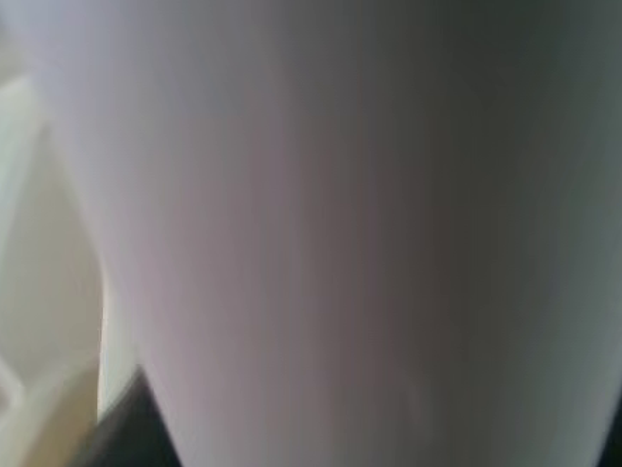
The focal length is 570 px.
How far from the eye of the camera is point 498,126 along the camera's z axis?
44 mm

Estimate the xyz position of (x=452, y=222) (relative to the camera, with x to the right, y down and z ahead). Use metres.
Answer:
(0.012, -0.001, 0.047)

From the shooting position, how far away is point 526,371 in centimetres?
5.4

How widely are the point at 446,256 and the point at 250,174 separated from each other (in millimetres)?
18

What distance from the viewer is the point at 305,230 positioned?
0.161 feet

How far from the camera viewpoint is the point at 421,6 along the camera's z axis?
0.041m

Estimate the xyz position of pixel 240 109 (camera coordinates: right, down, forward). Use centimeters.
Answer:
(-0.6, -1.0, 4.7)

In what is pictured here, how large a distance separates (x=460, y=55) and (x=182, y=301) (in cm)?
3.4

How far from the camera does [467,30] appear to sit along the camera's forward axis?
0.042 meters

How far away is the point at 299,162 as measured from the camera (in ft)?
0.154

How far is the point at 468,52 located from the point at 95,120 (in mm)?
33

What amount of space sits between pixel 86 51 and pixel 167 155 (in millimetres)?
11

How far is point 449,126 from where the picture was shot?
1.74 inches

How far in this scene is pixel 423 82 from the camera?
43 millimetres

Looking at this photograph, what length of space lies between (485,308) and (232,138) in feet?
0.087

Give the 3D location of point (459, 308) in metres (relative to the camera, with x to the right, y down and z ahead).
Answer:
(0.013, 0.007, 0.050)

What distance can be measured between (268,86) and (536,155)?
2.2 cm

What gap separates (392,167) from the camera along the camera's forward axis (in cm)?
4.6
